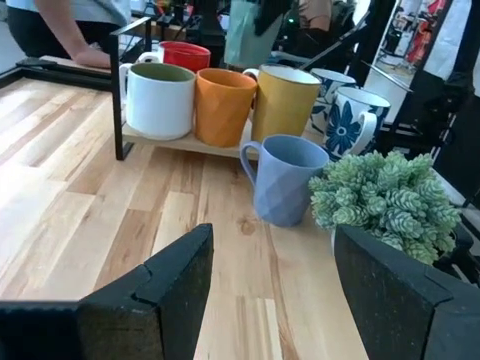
[request] If you're looking at the yellow mug @ (288, 85) in the image and want to look at the potted spiky plant next, which way do you shift your gaze, right or left?
[reply] right
[request] Splitting the image down the middle, would the right piece hold less or more of the potted spiky plant than the left piece?
[reply] more
[request] With respect to the orange mug @ (225, 88), does a rightward slide of the gripper in the camera image move it away from it or toward it?
[reply] away from it
